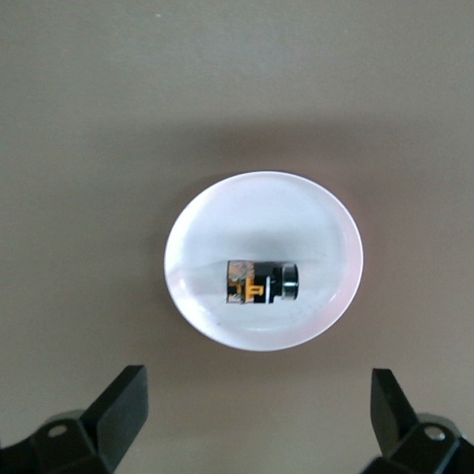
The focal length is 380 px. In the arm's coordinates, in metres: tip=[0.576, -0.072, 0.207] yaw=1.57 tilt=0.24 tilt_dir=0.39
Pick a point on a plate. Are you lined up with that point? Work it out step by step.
Plate: pixel (260, 216)
Where the gripper would land: (252, 227)
Offset right in the image ≈ 0.007 m
Offset up in the image ≈ 0.011 m
Image right, in the arm's axes = (cos(yaw), sin(yaw)) = (cos(1.57), sin(1.57)) = (0.001, 1.000)
Image up, in the arm's axes = (-sin(yaw), cos(yaw)) = (-1.000, 0.001)
Move = offset right × image right + offset up × image up = 0.007 × (0.001, 1.000) + 0.011 × (-1.000, 0.001) = (-0.011, 0.007) m
Goal = tip + move = (0.576, -0.072) + (-0.011, 0.007) = (0.565, -0.065) m
Length of the move = √((-0.011)² + 0.007²) = 0.013 m
Lined up (within 0.02 m)? 0.013 < 0.02, so yes
